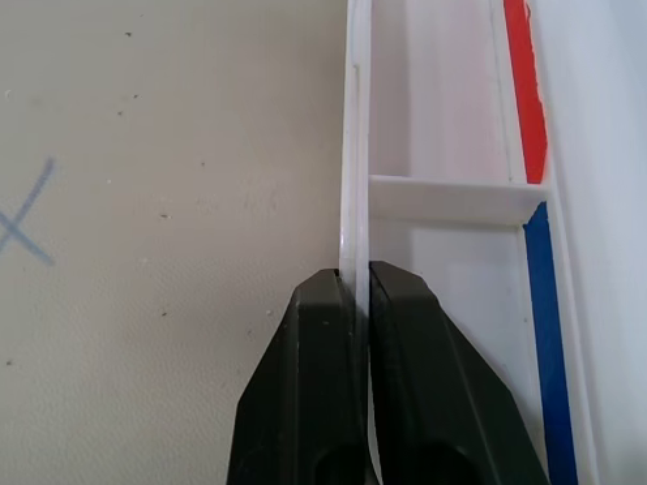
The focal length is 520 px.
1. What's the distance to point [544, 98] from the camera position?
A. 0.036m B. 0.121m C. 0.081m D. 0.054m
B. 0.121m
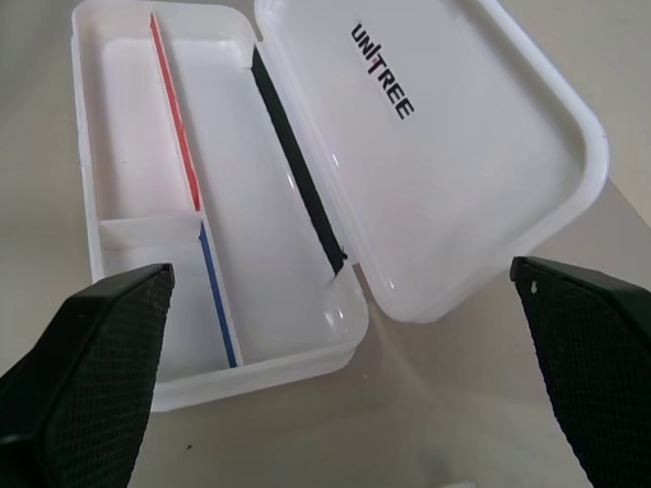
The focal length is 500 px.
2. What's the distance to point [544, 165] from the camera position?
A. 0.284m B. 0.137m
B. 0.137m
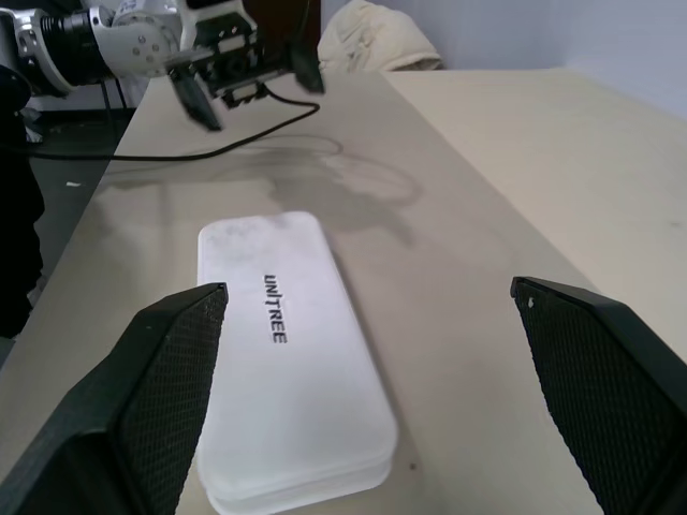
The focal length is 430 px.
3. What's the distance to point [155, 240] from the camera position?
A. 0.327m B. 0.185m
A. 0.327m
